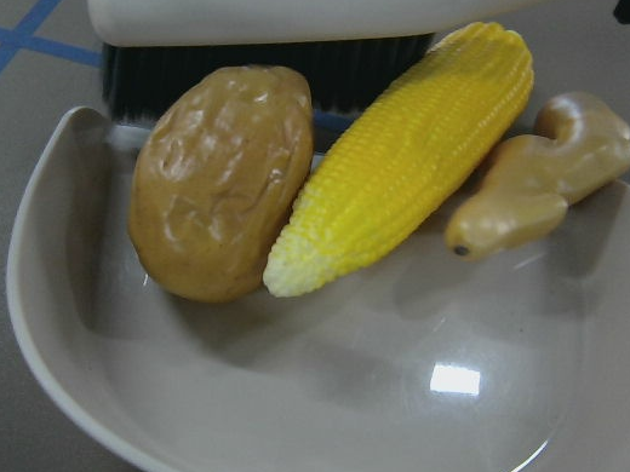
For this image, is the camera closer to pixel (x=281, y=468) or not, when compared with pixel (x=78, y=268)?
yes
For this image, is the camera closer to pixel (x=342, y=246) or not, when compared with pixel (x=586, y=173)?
yes
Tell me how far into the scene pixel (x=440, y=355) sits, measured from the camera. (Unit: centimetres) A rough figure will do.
around 21 cm
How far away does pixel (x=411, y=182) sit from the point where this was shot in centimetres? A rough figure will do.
around 20 cm
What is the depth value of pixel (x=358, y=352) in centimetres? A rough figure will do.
around 21 cm
